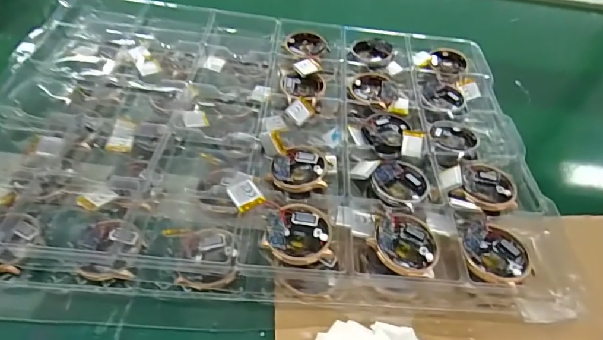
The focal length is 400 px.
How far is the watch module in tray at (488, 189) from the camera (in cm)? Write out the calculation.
Opposite edges: (461, 188), (516, 188)
True span ≈ 4.3 cm
Apparent span = 516 - 461 = 55 px
Depth = focal length * true span / apparent span = 400 * 4.3 / 55 = 31.3 cm
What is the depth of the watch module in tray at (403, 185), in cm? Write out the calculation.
Opposite edges: (373, 171), (426, 197)
True span ≈ 4.6 cm
Apparent span = sqrt((426 - 373)^2 + (197 - 171)^2) = 59 px
Depth = focal length * true span / apparent span = 400 * 4.6 / 59 = 31.2 cm
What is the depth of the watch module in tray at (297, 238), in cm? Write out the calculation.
Opposite edges: (262, 237), (332, 237)
True span ≈ 4.7 cm
Apparent span = 332 - 262 = 70 px
Depth = focal length * true span / apparent span = 400 * 4.7 / 70 = 26.9 cm
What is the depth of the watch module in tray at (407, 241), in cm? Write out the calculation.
Opposite edges: (368, 245), (438, 245)
True span ≈ 4.7 cm
Apparent span = 438 - 368 = 70 px
Depth = focal length * true span / apparent span = 400 * 4.7 / 70 = 26.9 cm
